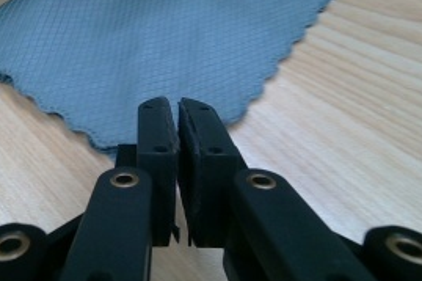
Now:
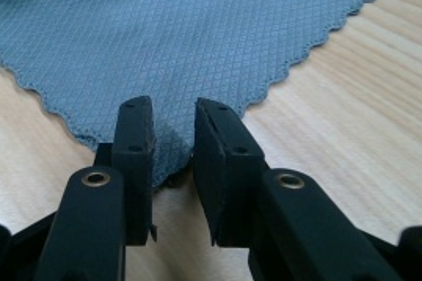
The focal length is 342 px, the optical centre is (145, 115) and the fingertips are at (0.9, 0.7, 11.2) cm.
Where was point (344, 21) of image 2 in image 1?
[314, 18]
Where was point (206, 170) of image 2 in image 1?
[181, 167]
